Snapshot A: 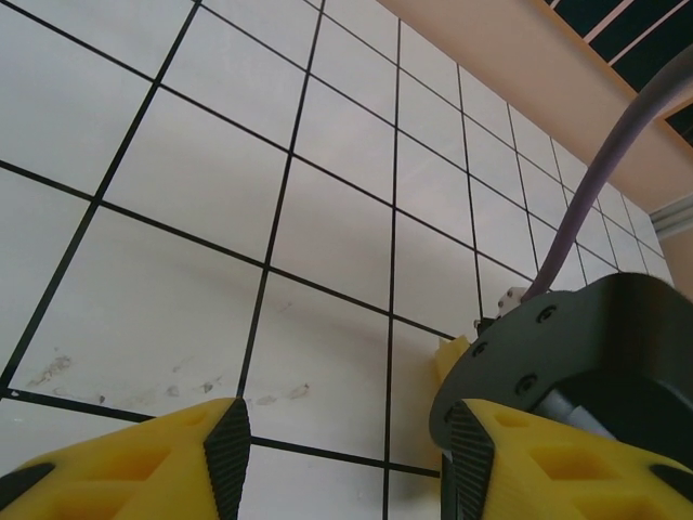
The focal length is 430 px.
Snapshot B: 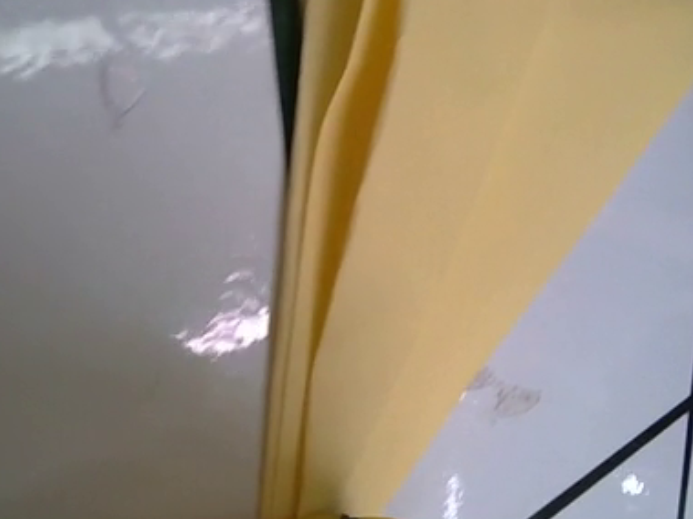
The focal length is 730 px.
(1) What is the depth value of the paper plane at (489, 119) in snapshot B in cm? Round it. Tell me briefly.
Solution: Roughly 9 cm.
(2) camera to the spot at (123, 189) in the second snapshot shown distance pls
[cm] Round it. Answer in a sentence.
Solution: I'd say 7 cm.
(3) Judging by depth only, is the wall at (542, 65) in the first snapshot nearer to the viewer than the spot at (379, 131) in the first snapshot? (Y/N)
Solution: N
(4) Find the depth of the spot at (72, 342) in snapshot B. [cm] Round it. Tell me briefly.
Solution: Looks like 7 cm.
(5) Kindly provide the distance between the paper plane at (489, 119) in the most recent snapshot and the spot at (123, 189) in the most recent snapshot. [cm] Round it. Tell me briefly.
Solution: Roughly 5 cm in a straight line.
